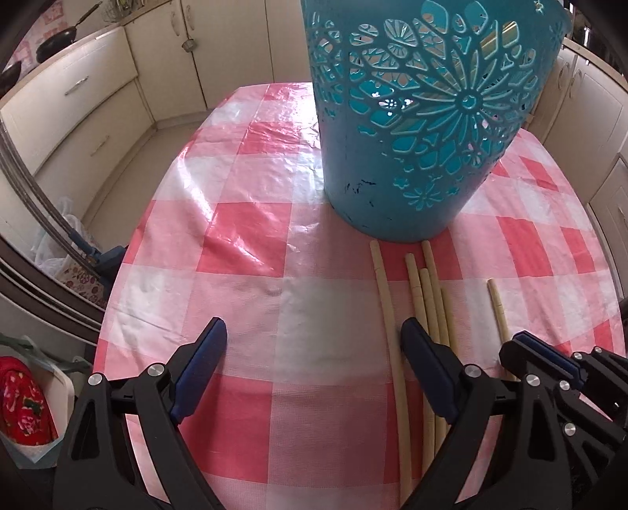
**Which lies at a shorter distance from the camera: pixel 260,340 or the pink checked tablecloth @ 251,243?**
pixel 260,340

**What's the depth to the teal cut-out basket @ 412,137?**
approx. 7.8 cm

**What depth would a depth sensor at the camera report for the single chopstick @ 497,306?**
approx. 11.7 cm

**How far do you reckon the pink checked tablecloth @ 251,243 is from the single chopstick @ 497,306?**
approx. 16.1 cm

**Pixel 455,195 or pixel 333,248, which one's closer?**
pixel 455,195

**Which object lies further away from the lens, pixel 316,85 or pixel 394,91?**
pixel 316,85

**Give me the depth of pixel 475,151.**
approx. 7.5 cm

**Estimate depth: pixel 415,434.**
approx. 8.6 cm

